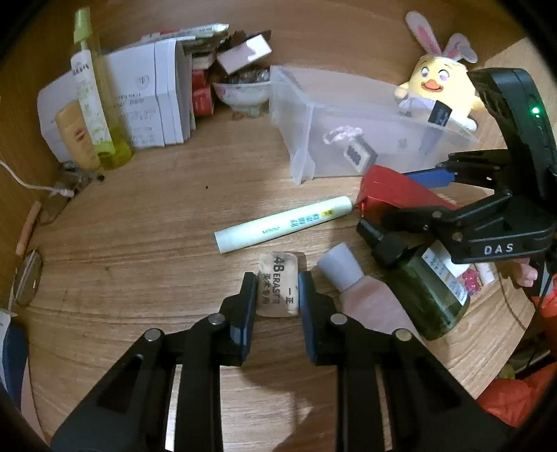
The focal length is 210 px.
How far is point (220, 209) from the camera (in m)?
0.171
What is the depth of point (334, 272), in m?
0.118
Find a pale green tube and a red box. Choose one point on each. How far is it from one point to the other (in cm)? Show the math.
Pale green tube: at (282, 224), depth ≈ 14.7 cm
Red box: at (386, 190), depth ≈ 15.7 cm
Gap in the image plane ≈ 9.0 cm
Depth gap = 15.7 - 14.7 = 1.0 cm
Total distance = √(gap in the image plane² + depth gap²) = √(9.0² + 1.0²) = 9.1 cm
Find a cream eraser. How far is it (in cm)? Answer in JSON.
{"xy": [279, 296], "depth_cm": 11.7}
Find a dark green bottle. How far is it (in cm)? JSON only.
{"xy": [439, 299], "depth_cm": 9.1}
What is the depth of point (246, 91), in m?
0.250
